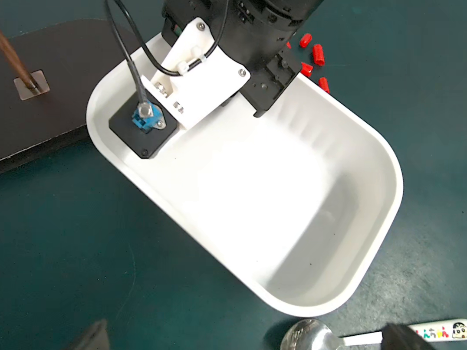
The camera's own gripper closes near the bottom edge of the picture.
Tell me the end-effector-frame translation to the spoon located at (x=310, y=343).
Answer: Right by 47 mm; down by 120 mm; forward by 84 mm.
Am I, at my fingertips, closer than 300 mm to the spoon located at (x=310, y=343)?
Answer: Yes.
